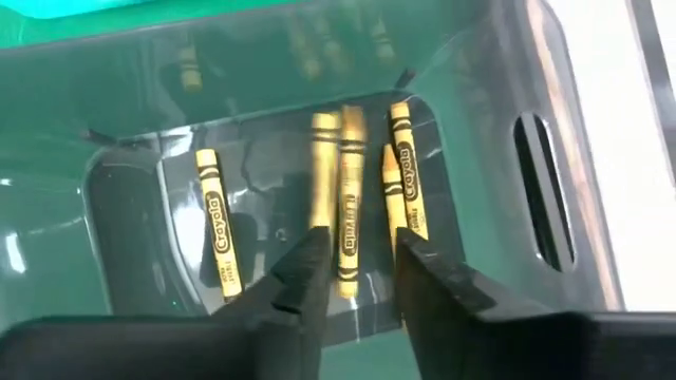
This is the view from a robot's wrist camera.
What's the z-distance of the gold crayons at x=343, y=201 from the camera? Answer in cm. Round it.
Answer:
16 cm
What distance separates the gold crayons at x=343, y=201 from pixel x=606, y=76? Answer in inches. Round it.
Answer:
7 in
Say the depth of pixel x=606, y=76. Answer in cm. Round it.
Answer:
19 cm
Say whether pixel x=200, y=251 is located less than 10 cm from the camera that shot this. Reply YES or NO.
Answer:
NO
